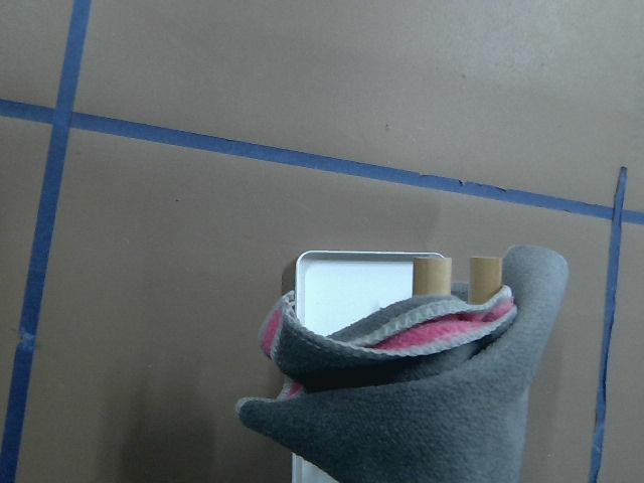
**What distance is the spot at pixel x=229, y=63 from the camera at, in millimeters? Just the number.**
306

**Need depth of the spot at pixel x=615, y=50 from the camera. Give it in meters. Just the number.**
0.370

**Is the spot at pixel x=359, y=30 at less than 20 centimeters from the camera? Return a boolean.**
false

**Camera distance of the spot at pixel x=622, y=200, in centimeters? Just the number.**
36.7

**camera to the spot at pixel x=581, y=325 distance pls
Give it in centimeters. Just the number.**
35.6

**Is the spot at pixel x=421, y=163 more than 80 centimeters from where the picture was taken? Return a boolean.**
false

